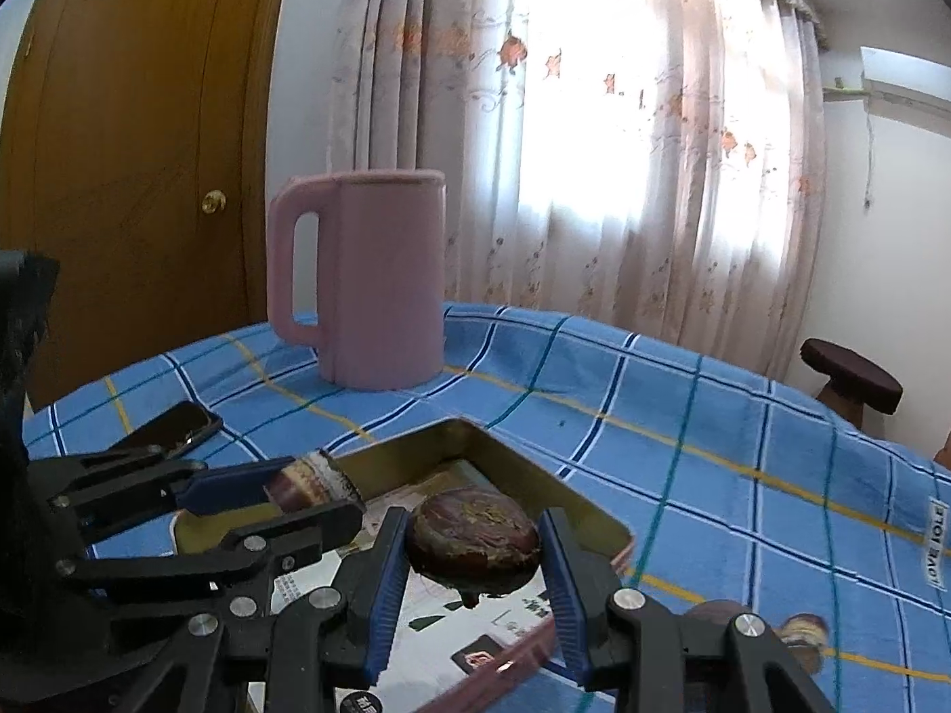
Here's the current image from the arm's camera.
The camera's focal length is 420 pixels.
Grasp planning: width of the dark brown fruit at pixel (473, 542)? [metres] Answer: Somewhere near 0.035 metres.
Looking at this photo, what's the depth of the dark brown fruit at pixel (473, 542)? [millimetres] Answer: Its depth is about 99 millimetres.
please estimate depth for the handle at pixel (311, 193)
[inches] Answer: I'd estimate 12.2 inches.
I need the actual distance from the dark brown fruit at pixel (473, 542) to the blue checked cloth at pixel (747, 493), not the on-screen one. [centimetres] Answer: It comes to 29.2 centimetres.
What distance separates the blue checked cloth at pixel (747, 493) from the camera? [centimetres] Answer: 28.2 centimetres.
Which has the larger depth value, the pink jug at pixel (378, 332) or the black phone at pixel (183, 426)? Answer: The pink jug.
